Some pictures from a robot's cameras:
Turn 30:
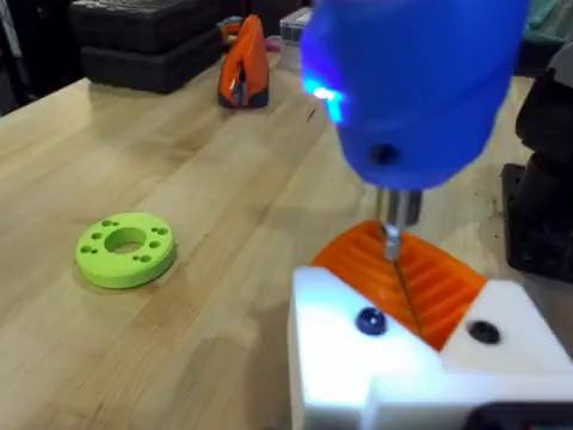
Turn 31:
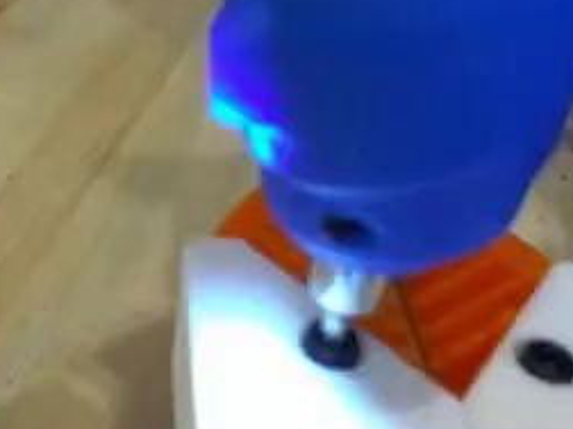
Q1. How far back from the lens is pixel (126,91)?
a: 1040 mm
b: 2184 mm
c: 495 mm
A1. c

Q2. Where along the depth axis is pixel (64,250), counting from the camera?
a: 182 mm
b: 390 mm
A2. b

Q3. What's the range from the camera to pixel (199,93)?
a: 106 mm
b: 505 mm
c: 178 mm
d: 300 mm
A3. b

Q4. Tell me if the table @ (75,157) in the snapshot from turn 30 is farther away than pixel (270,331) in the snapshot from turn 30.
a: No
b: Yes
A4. b

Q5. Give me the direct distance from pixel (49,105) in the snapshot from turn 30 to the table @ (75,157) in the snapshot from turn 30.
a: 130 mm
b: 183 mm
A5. b

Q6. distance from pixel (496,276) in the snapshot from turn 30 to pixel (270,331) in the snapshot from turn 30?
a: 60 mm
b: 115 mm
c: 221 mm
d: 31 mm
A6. c

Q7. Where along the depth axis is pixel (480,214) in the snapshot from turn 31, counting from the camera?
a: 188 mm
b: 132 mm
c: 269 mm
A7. b

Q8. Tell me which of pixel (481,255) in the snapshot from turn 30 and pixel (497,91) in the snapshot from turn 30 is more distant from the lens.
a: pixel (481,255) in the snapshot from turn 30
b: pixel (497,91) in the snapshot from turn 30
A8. a

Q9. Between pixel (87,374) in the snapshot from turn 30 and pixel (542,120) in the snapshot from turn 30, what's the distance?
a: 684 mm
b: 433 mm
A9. b

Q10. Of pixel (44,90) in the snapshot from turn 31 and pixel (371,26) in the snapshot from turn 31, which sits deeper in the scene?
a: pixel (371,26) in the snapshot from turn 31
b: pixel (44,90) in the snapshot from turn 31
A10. b

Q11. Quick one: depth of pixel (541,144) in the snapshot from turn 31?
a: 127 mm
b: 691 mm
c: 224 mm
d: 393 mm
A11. a

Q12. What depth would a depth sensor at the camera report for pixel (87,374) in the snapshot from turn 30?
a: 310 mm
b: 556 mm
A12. a

